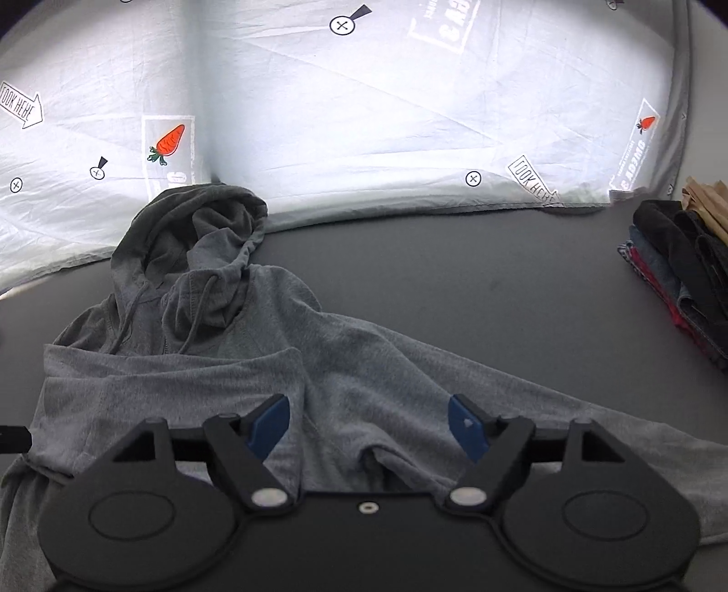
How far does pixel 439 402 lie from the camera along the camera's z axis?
0.743ft

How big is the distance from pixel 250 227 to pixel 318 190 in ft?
0.36

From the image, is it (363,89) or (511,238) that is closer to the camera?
(363,89)

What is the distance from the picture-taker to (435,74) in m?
0.34

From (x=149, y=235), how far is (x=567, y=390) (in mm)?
487

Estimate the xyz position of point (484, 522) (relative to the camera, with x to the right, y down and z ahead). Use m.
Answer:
(0.019, 0.035, 0.047)

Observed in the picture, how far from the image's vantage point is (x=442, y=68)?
13.21 inches

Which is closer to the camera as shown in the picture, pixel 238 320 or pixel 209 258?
pixel 238 320

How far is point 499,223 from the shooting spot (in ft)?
1.54

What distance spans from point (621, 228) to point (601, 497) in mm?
639

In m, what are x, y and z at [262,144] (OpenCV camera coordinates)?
(-0.138, -0.217, 0.373)

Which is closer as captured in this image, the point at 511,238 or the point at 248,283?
the point at 248,283

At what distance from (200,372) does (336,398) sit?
0.341ft

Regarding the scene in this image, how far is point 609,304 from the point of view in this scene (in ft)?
1.08

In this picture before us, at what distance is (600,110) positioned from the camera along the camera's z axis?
40.3 centimetres

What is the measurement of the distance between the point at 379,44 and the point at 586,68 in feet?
1.15

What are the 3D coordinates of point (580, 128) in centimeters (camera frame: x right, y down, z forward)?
(35.7, -32.0, 43.0)

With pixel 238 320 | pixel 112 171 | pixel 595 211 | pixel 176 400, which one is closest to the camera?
pixel 176 400

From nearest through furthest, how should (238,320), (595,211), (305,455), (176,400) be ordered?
(305,455)
(176,400)
(238,320)
(595,211)

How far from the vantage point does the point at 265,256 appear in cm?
39.6

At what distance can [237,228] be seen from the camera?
40.2 centimetres

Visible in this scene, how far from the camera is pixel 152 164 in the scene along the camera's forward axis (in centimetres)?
35.2

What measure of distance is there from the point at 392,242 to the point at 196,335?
0.26 m
